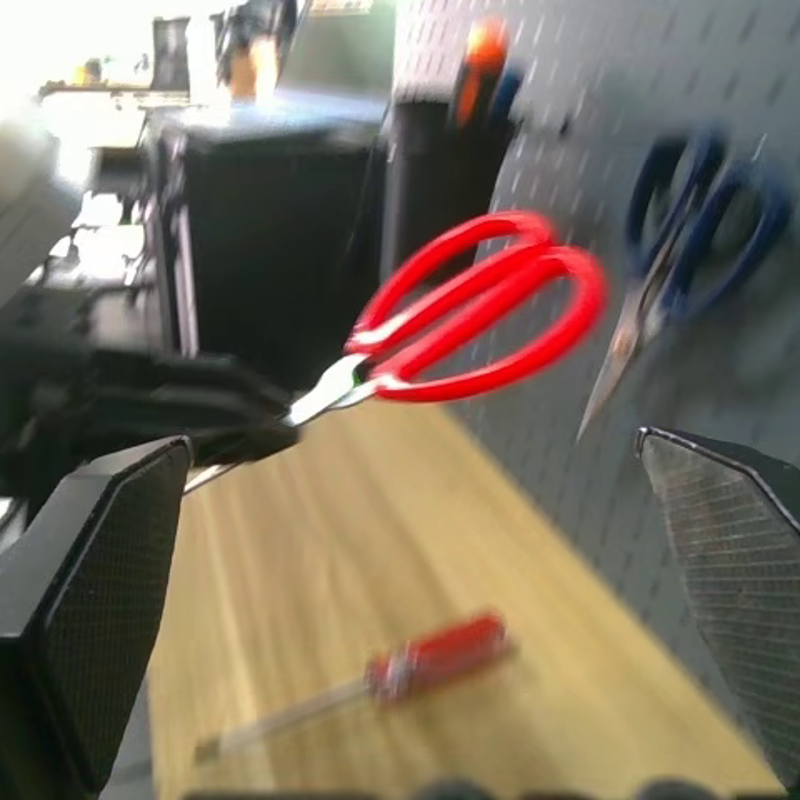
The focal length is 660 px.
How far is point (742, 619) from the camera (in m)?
0.079
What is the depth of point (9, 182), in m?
0.136
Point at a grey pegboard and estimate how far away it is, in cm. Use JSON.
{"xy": [787, 374], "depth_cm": 27.9}
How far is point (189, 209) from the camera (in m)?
0.764
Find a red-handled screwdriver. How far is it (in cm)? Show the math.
Pixel: (432, 659)
Endpoints: (195, 760), (505, 628)
Apparent size = sqrt((505 - 195)^2 + (760 - 628)^2) = 337 px
True size: about 17.3 cm
Depth = focal length * true size / apparent size = 660 * 17.3 / 337 = 33.9 cm
